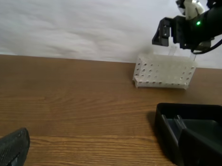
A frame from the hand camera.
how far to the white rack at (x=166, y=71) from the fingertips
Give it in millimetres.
The white rack at (x=166, y=71) is 430 mm away.
